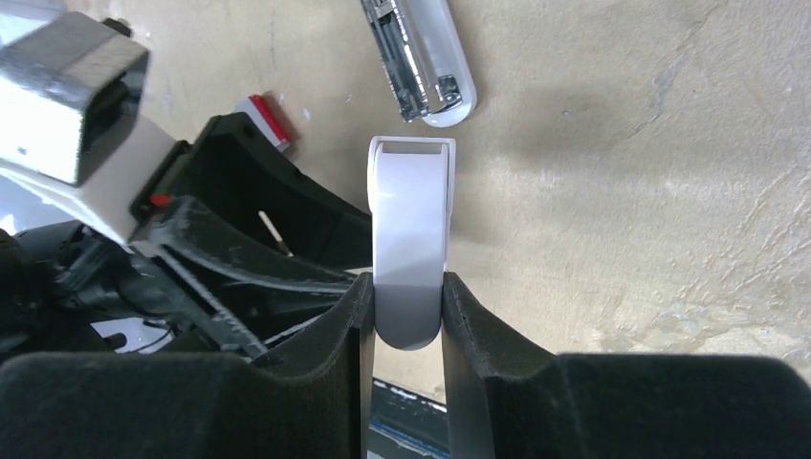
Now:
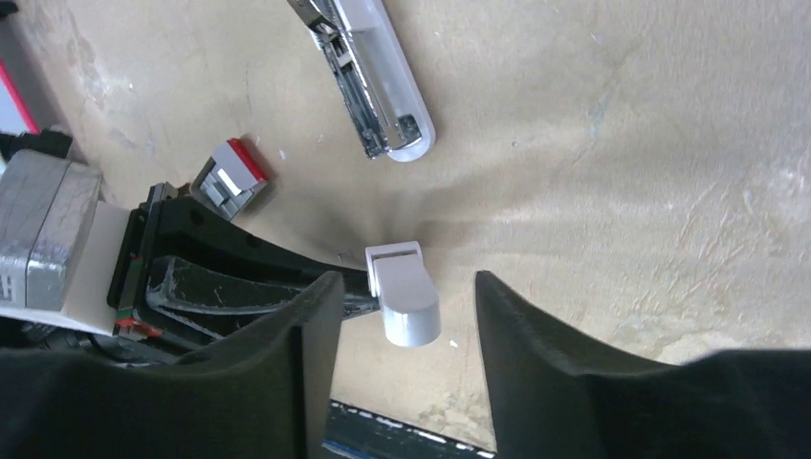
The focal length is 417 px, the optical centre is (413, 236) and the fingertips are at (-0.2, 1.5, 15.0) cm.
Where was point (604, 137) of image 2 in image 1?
[670, 108]
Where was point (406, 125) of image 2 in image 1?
[446, 87]
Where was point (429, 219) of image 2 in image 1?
[460, 191]
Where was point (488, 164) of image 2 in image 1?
[532, 134]
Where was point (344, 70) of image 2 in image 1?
[382, 21]
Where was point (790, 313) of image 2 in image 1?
out of view
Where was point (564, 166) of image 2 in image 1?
[619, 140]
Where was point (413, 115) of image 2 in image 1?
[454, 76]
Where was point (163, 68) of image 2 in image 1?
[182, 15]
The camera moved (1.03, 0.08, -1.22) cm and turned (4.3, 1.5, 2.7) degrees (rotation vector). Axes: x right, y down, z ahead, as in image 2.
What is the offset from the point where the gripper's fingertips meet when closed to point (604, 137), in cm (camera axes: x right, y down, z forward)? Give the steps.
In image 1: (670, 108)
Lens distortion: small
With the camera's turn undone = (670, 108) rotated by (-4.3, -1.5, -2.7) degrees = (645, 132)
Disparity in x = 645 - 604 = 41 px
Pixels from centre = 645 - 413 = 232 px
Depth = (focal length * move right - pixels from centre * move ahead) / disparity = (417 * 1.03 - 232 * (-1.22)) / 41 = (429.51 - (-283.04)) / 41 = 712.55 / 41 = 17.4 cm
Right of the camera = (x - centre x) * depth / focal length = (604 - 413) * 17.4 / 417 = 8.0 cm
Down from the camera = (y - centre y) * depth / focal length = (137 - 236) * 17.4 / 417 = -4.1 cm
From the fingertips = (right, down, depth) - fingertips = (8.0, -4.1, 17.4) - (-0.2, 1.5, 15.0) = (8.2, -5.6, 2.4) cm
Would closing now pinch that exact spot? no
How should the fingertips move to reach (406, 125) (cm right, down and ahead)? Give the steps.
In image 1: (446, 87)
Lens distortion: small
With the camera's turn undone = (446, 87) rotated by (-4.3, -1.5, -2.7) degrees = (428, 121)
Disparity in x = 428 - 406 = 22 px
Pixels from centre = 428 - 413 = 15 px
Depth = (focal length * move right - pixels from centre * move ahead) / disparity = (417 * 1.03 - 15 * (-1.22)) / 22 = (429.51 - (-18.3)) / 22 = 447.81 / 22 = 20.4 cm
Right of the camera = (x - centre x) * depth / focal length = (406 - 413) * 20.4 / 417 = -0.3 cm
Down from the camera = (y - centre y) * depth / focal length = (125 - 236) * 20.4 / 417 = -5.4 cm
From the fingertips = (right, down, depth) - fingertips = (-0.3, -5.4, 20.4) - (-0.2, 1.5, 15.0) = (-0.1, -6.9, 5.4) cm
Would closing now pinch that exact spot? no
